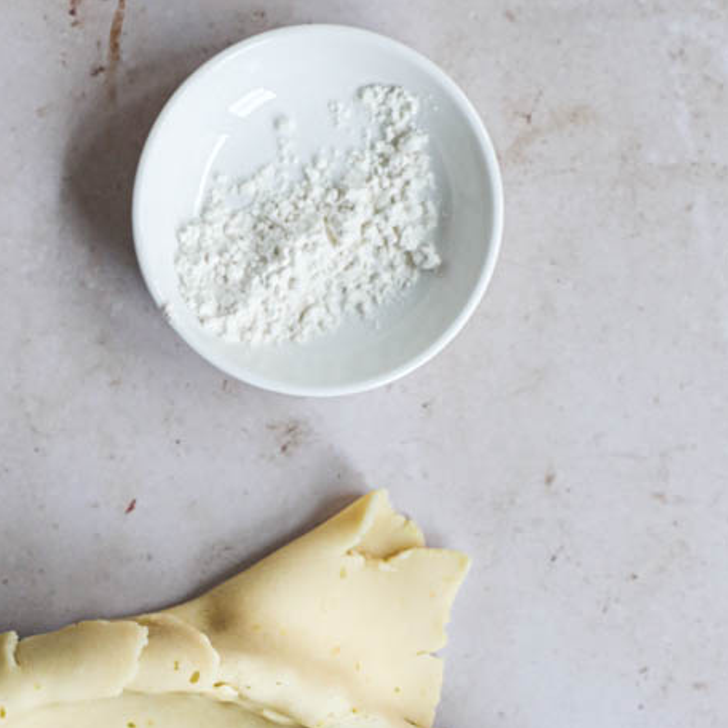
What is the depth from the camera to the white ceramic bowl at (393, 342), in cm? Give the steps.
Edges: (316, 25), (316, 399)
Physical span across the line of sight: about 10.2 cm
Apparent span = 399 - 25 = 374 px
Focal length: about 2800 px
Depth = focal length * physical span / apparent span = 2800 * 10.2 / 374 = 76.4 cm
